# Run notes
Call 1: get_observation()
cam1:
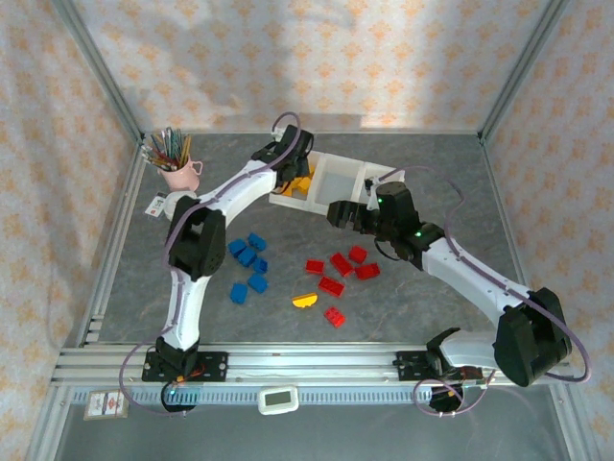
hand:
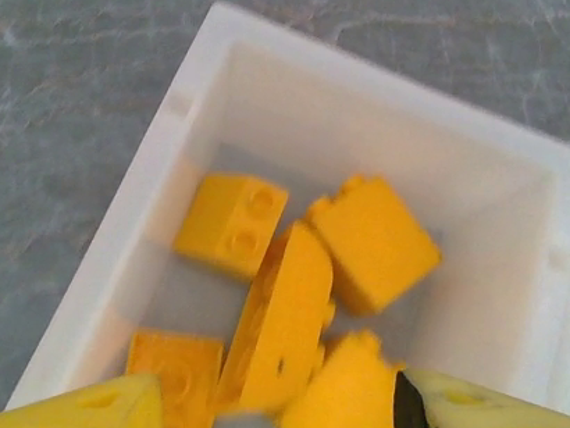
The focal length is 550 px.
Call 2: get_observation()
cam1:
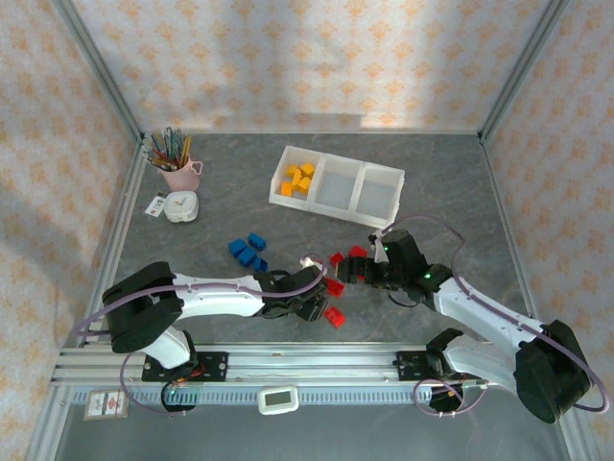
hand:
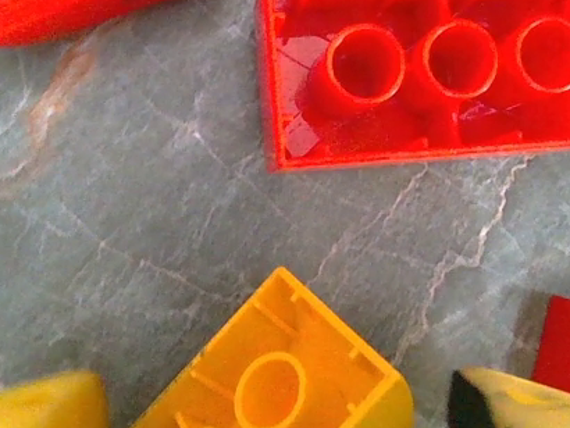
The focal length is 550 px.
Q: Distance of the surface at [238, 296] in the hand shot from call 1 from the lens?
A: around 20.9 cm
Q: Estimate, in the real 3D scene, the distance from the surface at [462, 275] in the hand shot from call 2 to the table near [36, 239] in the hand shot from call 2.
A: around 8.4 cm
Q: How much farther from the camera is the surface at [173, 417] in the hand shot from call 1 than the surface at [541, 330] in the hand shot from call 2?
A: 6.8 cm
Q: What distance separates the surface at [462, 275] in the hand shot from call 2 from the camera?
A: around 11.2 cm
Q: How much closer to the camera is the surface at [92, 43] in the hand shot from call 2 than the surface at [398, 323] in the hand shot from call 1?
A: 11.4 cm
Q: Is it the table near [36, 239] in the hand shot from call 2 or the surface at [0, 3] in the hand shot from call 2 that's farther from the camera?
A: the table near [36, 239] in the hand shot from call 2
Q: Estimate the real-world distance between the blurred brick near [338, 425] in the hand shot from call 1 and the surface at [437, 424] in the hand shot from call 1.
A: around 10.8 cm
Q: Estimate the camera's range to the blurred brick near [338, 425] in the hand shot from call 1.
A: around 17.3 cm
